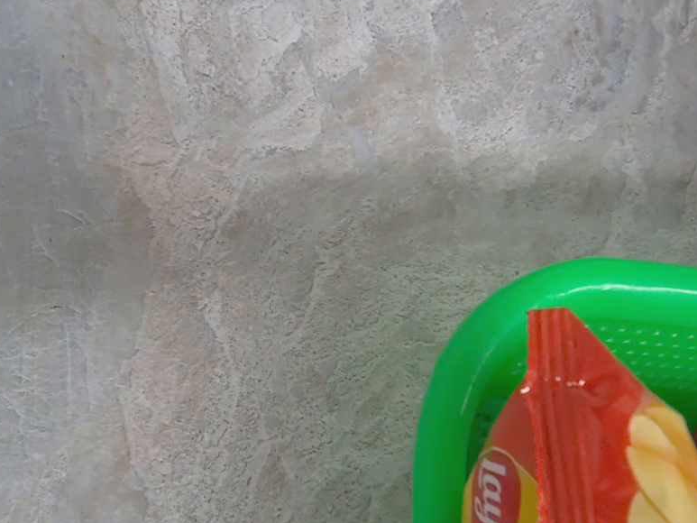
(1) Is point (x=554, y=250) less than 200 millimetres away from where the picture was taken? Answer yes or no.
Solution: No
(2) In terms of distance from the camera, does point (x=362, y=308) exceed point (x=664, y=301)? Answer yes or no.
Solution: Yes
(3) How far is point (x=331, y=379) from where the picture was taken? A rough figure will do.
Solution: Approximately 273 millimetres
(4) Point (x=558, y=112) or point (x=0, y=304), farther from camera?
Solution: Point (x=558, y=112)
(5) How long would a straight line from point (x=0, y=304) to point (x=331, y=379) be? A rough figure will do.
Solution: Approximately 144 millimetres
